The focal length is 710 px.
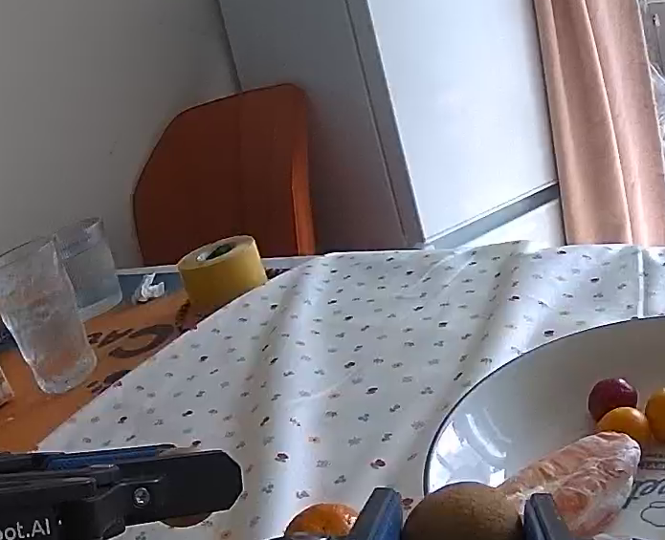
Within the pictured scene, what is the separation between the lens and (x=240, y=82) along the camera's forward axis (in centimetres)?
156.0

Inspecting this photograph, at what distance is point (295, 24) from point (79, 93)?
480mm

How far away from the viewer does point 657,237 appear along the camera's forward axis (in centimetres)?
134.4

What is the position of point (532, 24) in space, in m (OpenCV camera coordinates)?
(0.350, -0.458, 1.222)

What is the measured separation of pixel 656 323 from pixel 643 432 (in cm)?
7.6

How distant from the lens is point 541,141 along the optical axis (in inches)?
50.09

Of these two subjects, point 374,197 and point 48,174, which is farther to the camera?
point 48,174

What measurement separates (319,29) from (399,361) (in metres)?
0.858

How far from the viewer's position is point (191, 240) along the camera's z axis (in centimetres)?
141.2

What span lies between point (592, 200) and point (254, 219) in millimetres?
637

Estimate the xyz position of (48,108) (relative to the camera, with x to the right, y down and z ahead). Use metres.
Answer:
(-0.591, -0.334, 1.361)

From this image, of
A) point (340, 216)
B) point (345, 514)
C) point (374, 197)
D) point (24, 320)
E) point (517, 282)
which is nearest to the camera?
point (345, 514)

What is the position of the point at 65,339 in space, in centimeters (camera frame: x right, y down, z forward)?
(-24.3, 5.8, 61.2)

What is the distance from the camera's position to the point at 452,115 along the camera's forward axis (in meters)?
1.166

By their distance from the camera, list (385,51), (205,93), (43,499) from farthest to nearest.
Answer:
(205,93) > (385,51) > (43,499)

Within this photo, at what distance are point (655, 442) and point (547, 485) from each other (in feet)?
0.245

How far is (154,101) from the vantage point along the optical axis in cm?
147.3

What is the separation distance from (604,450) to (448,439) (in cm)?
7.0

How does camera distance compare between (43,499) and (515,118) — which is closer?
(43,499)

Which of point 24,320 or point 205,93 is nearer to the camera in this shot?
point 24,320

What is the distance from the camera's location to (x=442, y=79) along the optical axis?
1144 millimetres

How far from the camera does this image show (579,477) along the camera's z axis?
10.62 inches

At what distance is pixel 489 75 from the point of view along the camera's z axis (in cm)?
119.3
